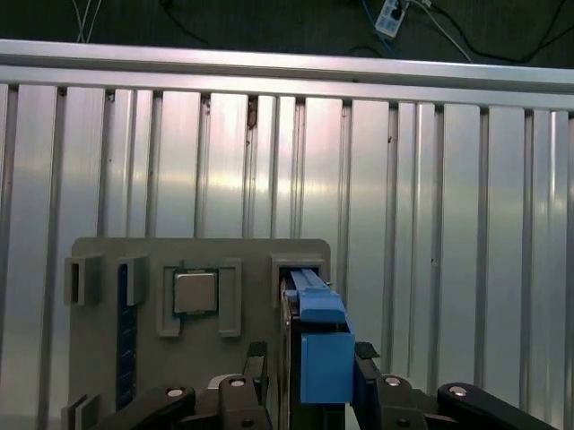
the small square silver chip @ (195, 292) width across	3.2 centimeters.
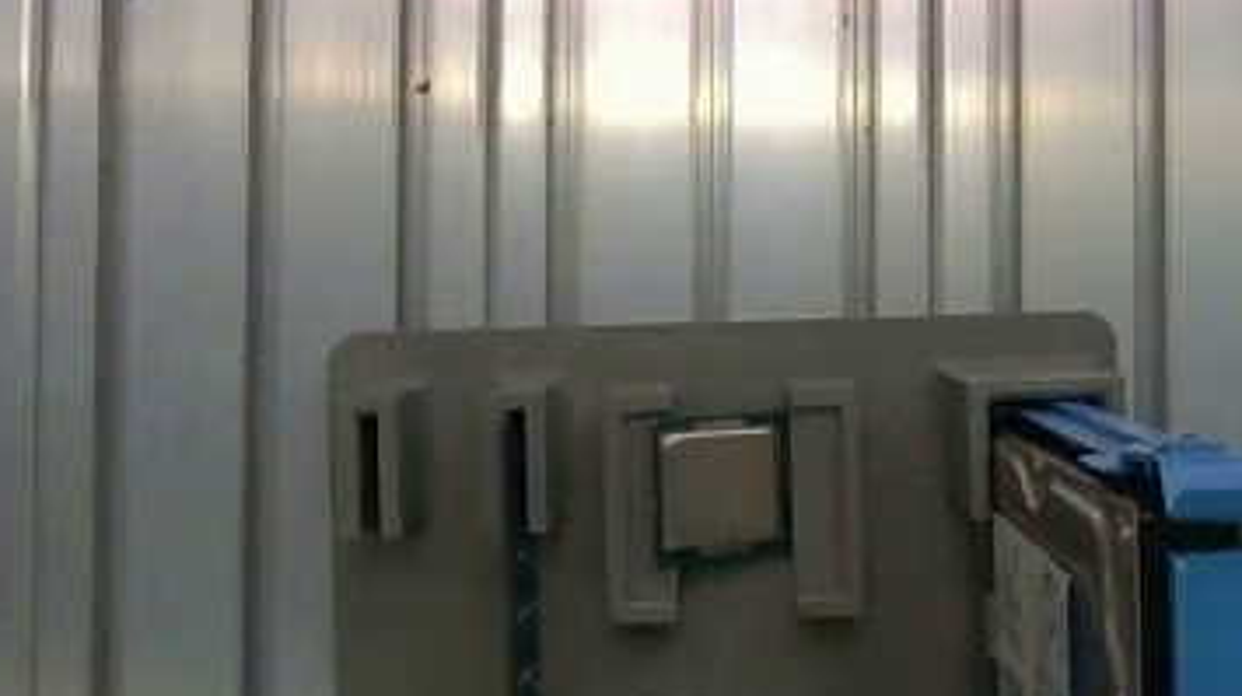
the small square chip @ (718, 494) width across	3.1 centimeters.
